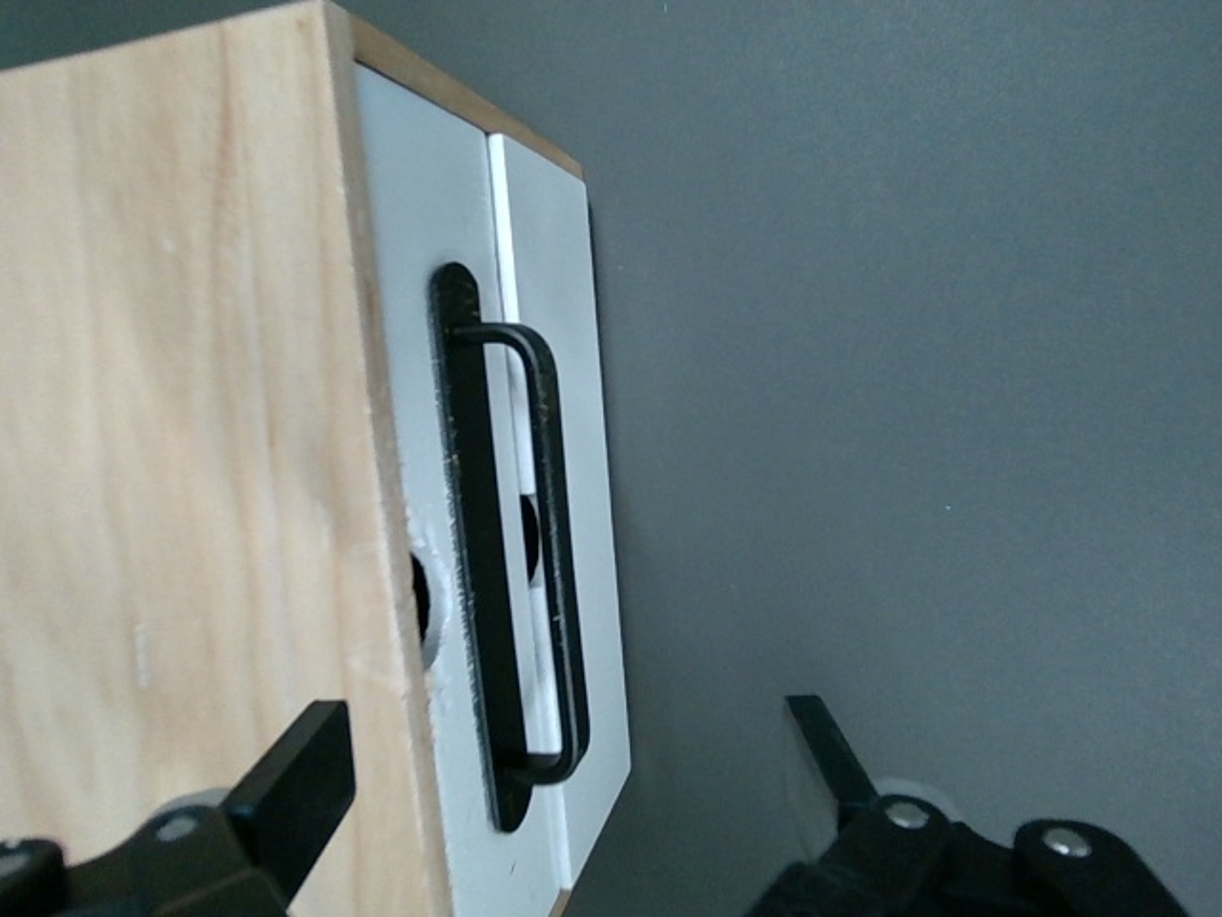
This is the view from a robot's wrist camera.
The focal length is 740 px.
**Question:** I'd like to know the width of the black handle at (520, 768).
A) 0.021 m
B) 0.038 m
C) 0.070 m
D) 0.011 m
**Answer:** B)

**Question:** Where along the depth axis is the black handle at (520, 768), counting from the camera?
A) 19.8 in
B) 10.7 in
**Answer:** B)

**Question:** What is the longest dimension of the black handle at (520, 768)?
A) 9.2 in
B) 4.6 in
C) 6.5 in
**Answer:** C)

